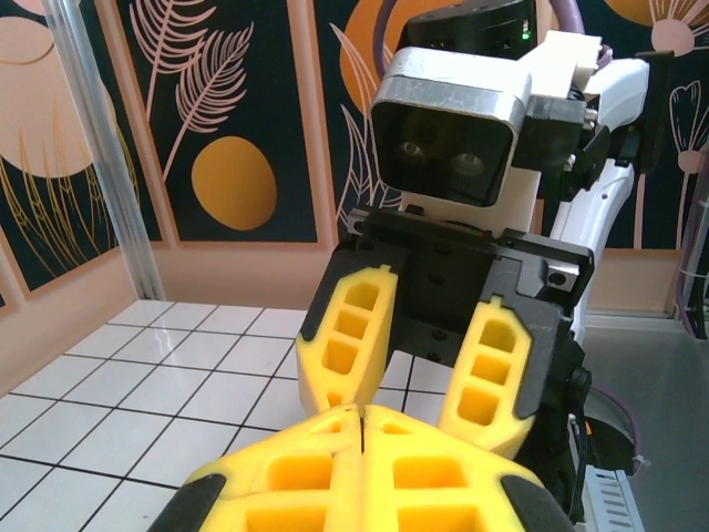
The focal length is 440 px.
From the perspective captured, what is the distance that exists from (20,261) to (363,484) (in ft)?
2.794

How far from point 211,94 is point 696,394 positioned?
0.852 m

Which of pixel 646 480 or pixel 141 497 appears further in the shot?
pixel 141 497

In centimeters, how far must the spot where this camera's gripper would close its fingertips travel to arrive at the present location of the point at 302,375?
5.3

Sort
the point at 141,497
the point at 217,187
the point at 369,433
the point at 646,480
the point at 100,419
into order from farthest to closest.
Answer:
the point at 217,187 → the point at 100,419 → the point at 141,497 → the point at 646,480 → the point at 369,433

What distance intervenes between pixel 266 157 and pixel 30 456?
55.9 cm

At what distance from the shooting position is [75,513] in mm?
465

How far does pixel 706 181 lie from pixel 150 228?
3.207 ft

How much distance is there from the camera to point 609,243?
27.17 inches

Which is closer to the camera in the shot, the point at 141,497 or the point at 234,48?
the point at 141,497

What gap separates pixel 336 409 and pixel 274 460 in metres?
0.019

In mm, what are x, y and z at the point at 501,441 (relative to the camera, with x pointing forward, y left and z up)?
(123, -42, -49)

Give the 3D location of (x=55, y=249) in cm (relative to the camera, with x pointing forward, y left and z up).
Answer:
(77.5, 53.0, 3.3)

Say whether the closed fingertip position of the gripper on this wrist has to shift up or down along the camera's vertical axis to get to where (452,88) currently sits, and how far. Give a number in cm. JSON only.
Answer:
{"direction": "up", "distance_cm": 8.3}

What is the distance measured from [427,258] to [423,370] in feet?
1.613

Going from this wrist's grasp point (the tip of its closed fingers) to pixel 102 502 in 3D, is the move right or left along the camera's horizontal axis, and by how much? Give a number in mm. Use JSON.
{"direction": "left", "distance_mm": 274}

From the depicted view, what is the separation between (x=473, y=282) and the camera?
0.556ft

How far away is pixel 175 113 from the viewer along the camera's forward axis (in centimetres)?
80.1

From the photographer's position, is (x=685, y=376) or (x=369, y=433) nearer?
(x=369, y=433)

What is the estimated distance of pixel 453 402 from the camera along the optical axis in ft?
0.427

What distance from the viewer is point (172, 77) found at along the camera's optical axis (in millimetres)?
772

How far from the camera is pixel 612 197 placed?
439 mm

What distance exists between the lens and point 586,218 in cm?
43.6

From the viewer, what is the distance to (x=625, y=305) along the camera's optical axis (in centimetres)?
72.4

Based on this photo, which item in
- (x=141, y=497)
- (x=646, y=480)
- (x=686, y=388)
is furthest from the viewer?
(x=686, y=388)

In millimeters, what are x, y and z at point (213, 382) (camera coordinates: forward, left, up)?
(648, 206, -170)

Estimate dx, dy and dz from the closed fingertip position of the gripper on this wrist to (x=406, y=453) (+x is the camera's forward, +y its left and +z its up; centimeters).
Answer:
(-2.2, -0.7, 0.4)
